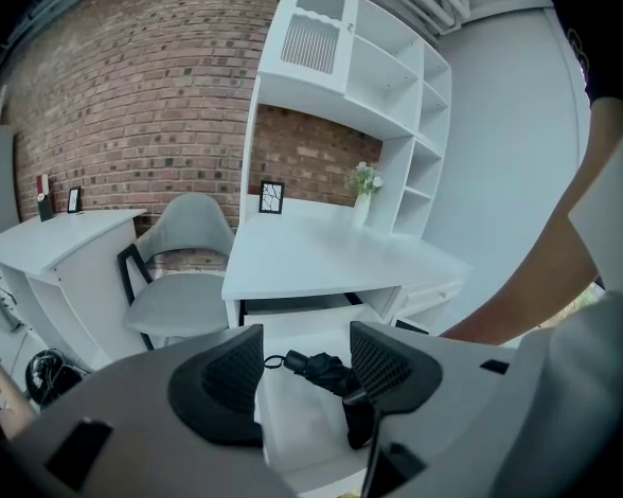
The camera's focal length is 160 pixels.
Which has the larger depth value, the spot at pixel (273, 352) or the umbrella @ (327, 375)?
the spot at pixel (273, 352)
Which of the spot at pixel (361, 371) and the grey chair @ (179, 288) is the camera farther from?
the grey chair @ (179, 288)
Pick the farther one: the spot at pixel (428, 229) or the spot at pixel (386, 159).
the spot at pixel (428, 229)
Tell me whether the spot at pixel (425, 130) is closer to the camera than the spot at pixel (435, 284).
no
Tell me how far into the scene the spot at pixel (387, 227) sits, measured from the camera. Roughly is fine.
approx. 78 cm
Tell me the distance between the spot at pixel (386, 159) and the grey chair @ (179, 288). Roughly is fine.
approx. 119 cm
